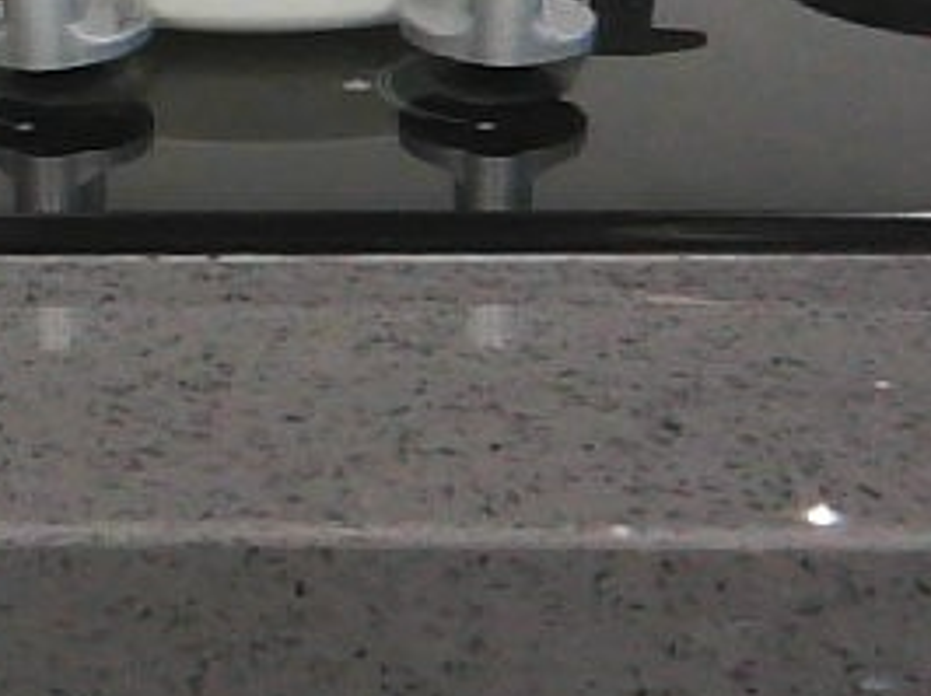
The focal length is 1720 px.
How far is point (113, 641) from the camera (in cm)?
23.9
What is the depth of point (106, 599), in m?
0.236
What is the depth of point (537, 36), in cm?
34.9
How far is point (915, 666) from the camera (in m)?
0.238
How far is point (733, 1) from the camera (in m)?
0.818
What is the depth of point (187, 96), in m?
0.400
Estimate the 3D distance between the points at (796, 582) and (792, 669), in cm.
1.5
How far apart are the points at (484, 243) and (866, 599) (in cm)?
9.9
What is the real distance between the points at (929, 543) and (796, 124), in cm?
64.6
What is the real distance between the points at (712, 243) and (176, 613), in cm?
13.0
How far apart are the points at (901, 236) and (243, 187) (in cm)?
56.8
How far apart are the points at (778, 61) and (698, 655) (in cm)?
64.2
